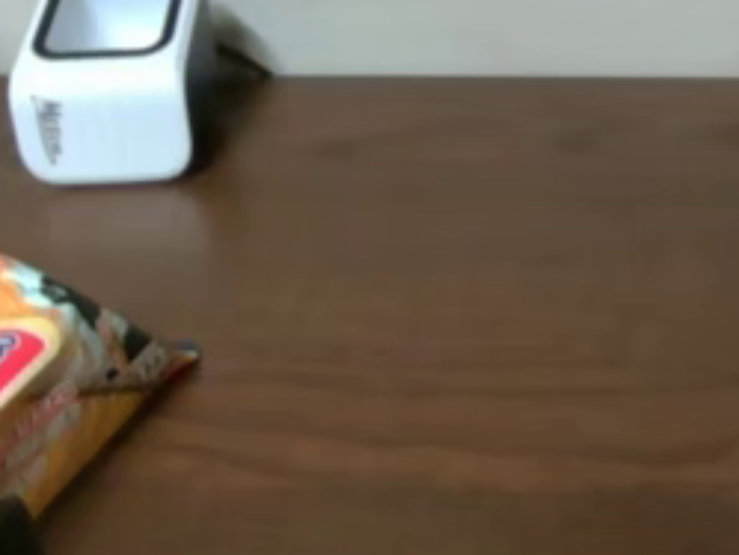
Which sits closer to the camera, pixel (238, 348) or pixel (408, 22), in this frame?
Looks like pixel (238, 348).

Which sits closer to the camera, pixel (158, 209) or pixel (327, 54), in this frame?
Looks like pixel (158, 209).

Tell me the distance between the camera and pixel (535, 330). Round it.
I'd say 0.39 m.

If I'm looking through this camera, how far away is pixel (446, 405)? Round it.
Looks like 0.36 m.

